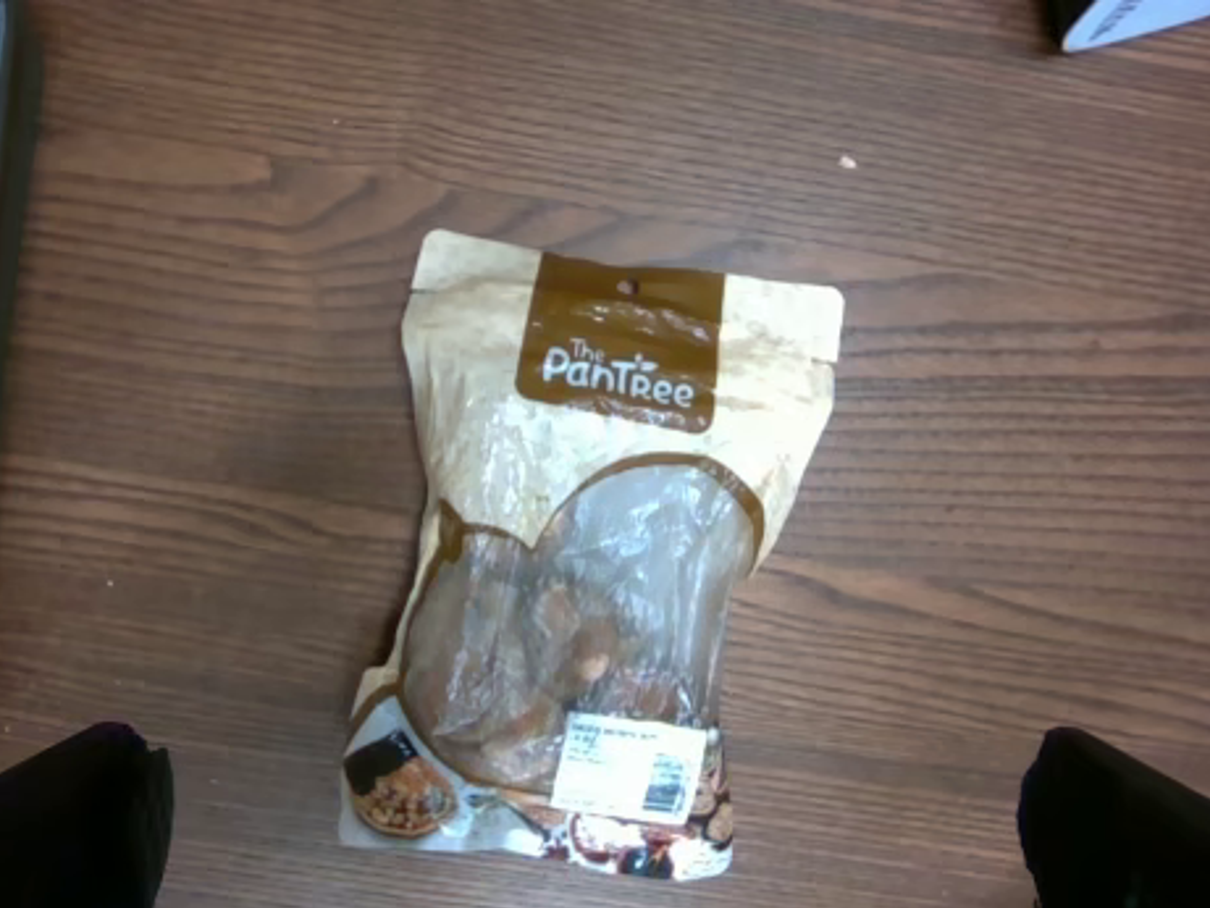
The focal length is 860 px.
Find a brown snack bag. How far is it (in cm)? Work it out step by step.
Location: (625, 384)
Endpoints: (550, 857), (629, 270)
Size in pixels = √((629 - 550)² + (857 - 270)²) = 592 px
True size ≈ 21.6 cm
Distance from the camera = focal length · true size / size in pixels = 860 · 21.6 / 592 = 31.4 cm
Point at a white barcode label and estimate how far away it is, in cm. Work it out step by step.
Location: (631, 762)
Endpoints: (562, 759), (697, 778)
Size in pixels = √((697 - 562)² + (778 - 759)²) = 136 px
True size ≈ 4.8 cm
Distance from the camera = focal length · true size / size in pixels = 860 · 4.8 / 136 = 30.4 cm
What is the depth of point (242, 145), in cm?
31.8
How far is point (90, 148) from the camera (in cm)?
31.4
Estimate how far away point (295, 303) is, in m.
0.32
